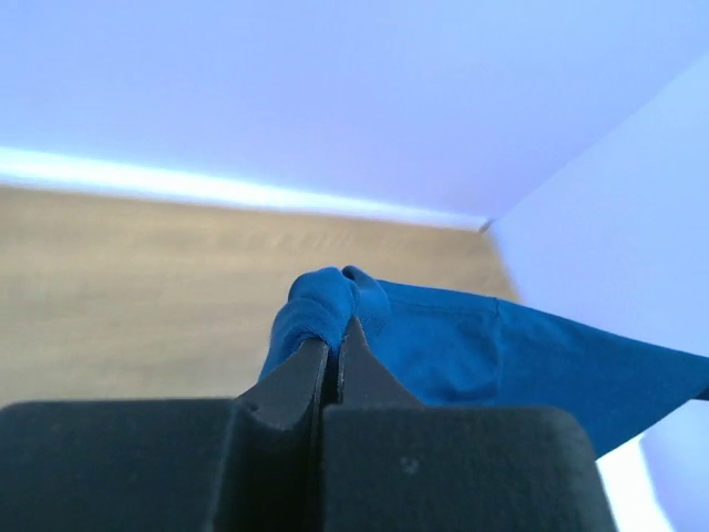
Q1. Could you check if the spot at pixel <339, 40> is closer to the camera than 0.2 m?
a. No b. Yes
A1. a

Q2. Could you check if the spot at pixel <79, 269> is closer to the camera than 0.2 m?
a. No b. Yes
A2. a

Q3. Could you check if the spot at pixel <470, 180> is closer to the camera than 1.2 m?
a. Yes b. No
A3. a

Q4. Could you check if the spot at pixel <663, 37> is closer to the camera than 0.3 m?
a. Yes b. No
A4. b

Q5. Could you check if the spot at pixel <331, 339> is closer to the camera than 0.2 m?
a. No b. Yes
A5. b

Q6. Could you check if the spot at pixel <258, 121> is closer to the camera than 1 m?
a. Yes b. No
A6. a

Q7. How far off is the spot at pixel <321, 226> from whoever took this picture?
a. 0.391 m b. 0.723 m
A7. b

